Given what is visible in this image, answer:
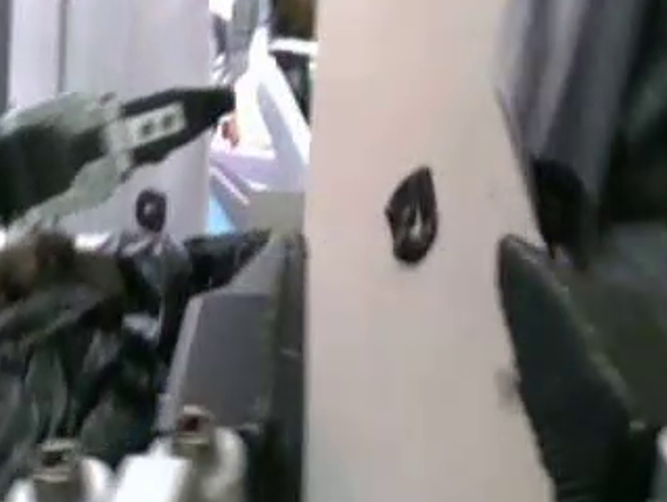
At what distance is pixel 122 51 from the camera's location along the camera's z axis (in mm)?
1222

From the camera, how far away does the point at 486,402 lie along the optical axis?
0.550 m

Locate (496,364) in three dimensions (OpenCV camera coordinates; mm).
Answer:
(130, 68, 542)

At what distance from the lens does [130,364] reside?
29.00 inches

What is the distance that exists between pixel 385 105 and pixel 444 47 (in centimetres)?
8.4

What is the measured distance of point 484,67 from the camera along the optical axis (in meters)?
0.566

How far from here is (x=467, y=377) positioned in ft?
1.866

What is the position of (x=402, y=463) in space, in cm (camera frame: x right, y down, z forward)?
(6.4, 14.8, 62.9)

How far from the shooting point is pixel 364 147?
2.282 feet

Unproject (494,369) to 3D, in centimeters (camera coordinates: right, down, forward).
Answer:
(12.9, 7.1, 54.5)

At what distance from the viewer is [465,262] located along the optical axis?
57.7 cm

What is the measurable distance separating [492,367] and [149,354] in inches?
15.18

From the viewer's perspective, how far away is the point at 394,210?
2.146 feet

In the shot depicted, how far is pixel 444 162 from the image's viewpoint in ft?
1.970

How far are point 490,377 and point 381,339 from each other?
0.142m
